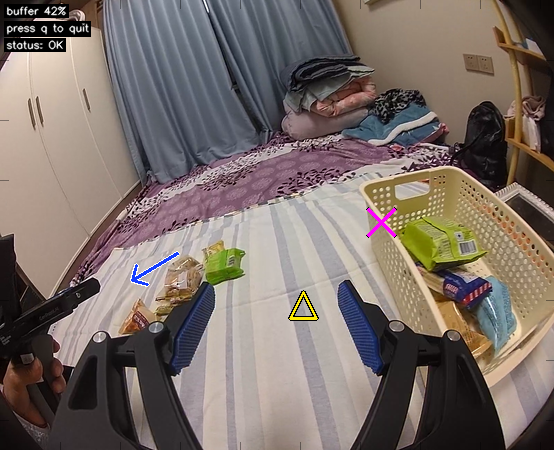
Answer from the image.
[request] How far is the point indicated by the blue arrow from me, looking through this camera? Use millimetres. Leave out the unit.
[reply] 461
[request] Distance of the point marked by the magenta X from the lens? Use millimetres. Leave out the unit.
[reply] 211
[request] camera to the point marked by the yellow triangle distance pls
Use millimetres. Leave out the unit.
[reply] 275
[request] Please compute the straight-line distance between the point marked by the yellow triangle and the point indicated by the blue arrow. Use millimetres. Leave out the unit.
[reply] 460
